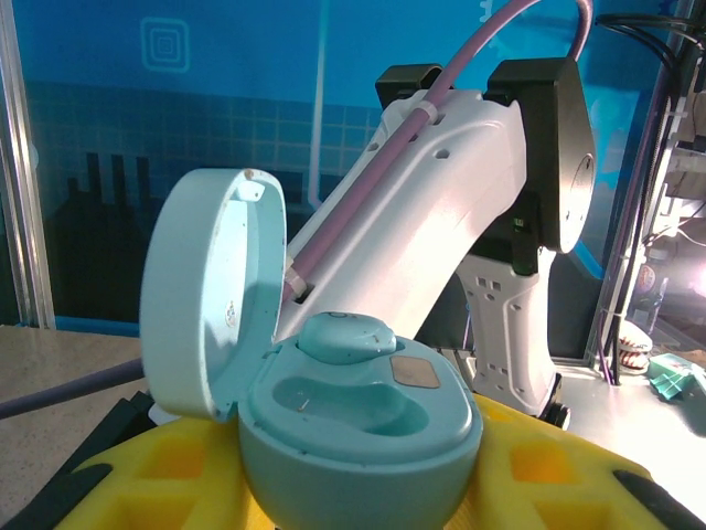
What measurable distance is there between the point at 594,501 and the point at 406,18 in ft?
2.321

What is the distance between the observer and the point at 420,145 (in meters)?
0.178

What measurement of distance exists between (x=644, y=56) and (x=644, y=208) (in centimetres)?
22.5

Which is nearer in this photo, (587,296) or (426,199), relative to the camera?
(426,199)

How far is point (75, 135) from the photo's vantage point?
70.9 centimetres

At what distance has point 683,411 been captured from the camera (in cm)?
64.9

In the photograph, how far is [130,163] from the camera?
72.0 cm

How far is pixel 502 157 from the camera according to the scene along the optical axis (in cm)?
18.6

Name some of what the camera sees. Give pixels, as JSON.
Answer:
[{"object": "open charging case", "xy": [359, 436]}]

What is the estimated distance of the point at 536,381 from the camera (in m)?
0.359

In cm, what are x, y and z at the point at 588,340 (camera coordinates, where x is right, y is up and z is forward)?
(42.2, -13.7, 76.4)

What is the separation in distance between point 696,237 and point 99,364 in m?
0.967

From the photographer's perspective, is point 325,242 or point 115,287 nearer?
point 325,242

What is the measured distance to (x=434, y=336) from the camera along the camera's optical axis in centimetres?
78.7

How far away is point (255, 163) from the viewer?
71.2 cm

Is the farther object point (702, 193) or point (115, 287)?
point (115, 287)

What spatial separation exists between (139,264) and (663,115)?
88.2cm

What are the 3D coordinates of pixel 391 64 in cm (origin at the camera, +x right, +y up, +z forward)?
(5.9, 30.7, 65.8)
